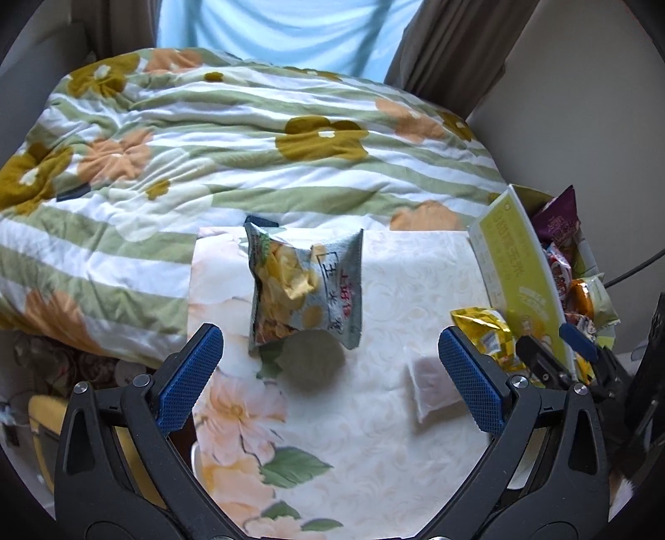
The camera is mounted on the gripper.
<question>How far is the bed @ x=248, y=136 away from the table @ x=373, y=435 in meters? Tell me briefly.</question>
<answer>0.708 m</answer>
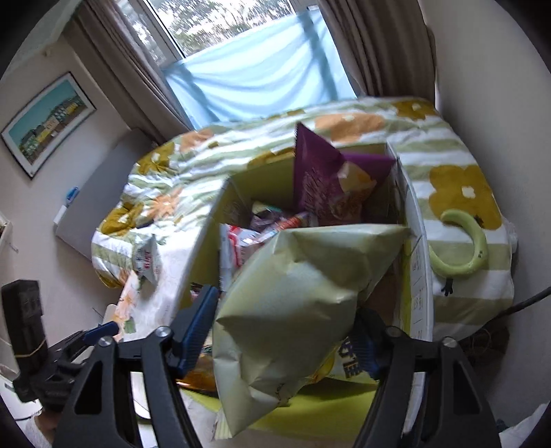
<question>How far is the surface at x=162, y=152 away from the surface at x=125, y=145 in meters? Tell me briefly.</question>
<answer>0.452 m</answer>
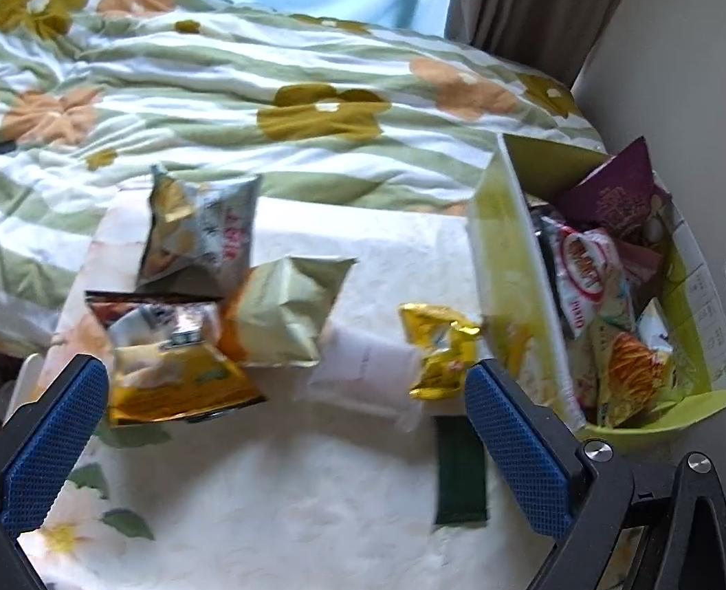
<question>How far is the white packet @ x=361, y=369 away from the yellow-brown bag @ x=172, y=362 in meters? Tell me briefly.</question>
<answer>0.144 m</answer>
